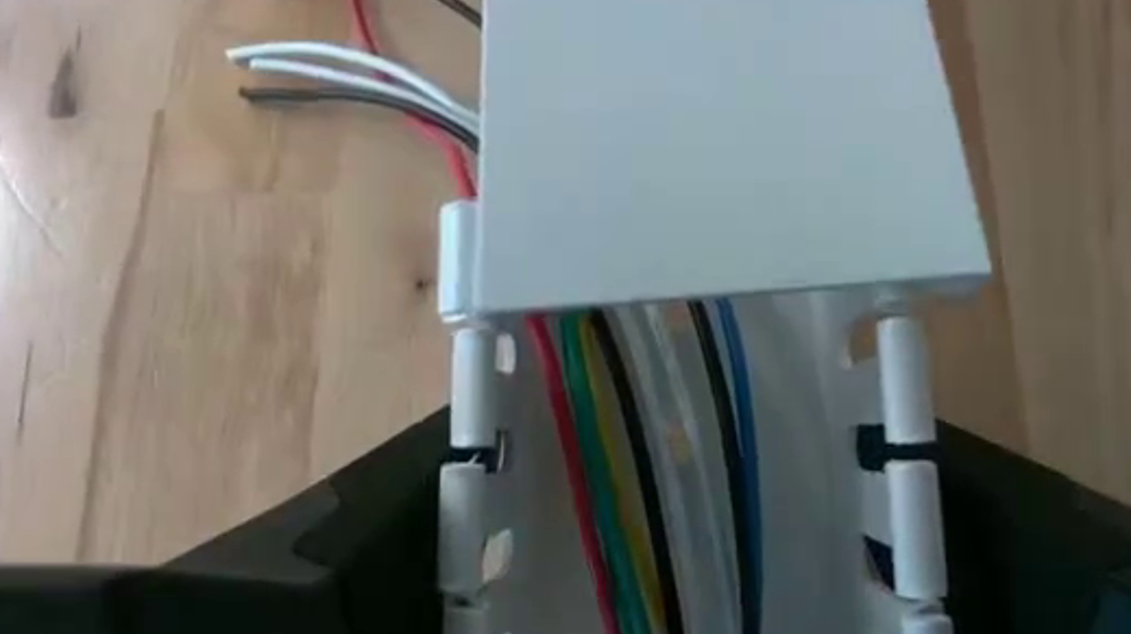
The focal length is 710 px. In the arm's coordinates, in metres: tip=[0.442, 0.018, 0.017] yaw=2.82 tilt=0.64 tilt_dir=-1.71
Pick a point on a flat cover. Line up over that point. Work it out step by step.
Flat cover: at (707, 96)
Spot straight below the gripper: (671, 428)
Gap right in the picture ≈ 0.007 m
Gap up in the picture ≈ 0.036 m
Picture right, in the arm's axes = (cos(yaw), sin(yaw)) = (cos(2.82), sin(2.82)) = (-0.949, 0.316)
Picture up, in the arm's axes = (-sin(yaw), cos(yaw)) = (-0.316, -0.949)
Move = gap right × picture right + gap up × picture up = 0.007 × (-0.949, 0.316) + 0.036 × (-0.316, -0.949) = (-0.018, -0.032) m
Goal = tip + move = (0.442, 0.018) + (-0.018, -0.032) = (0.424, -0.014) m
Distance to move = √((-0.018)² + (-0.032)²) = 0.037 m
Already lined up (within 0.02 m)? 0.037 ≥ 0.02, so no
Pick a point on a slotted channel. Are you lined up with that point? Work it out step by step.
Slotted channel: at (892, 443)
Spot straight below the gripper: (671, 428)
Gap right in the picture ≈ 0.027 m
Gap up in the picture ≈ -0.005 m
Picture right, in the arm's axes = (cos(yaw), sin(yaw)) = (cos(2.82), sin(2.82)) = (-0.949, 0.316)
Picture up, in the arm's axes = (-sin(yaw), cos(yaw)) = (-0.316, -0.949)
Move = gap right × picture right + gap up × picture up = 0.027 × (-0.949, 0.316) + (-0.005) × (-0.316, -0.949) = (-0.024, 0.013) m
Goal = tip + move = (0.442, 0.018) + (-0.024, 0.013) = (0.418, 0.031) m
Distance to move = √((-0.024)² + 0.013²) = 0.027 m
Lined up (within 0.02 m)? 0.027 ≥ 0.02, so no
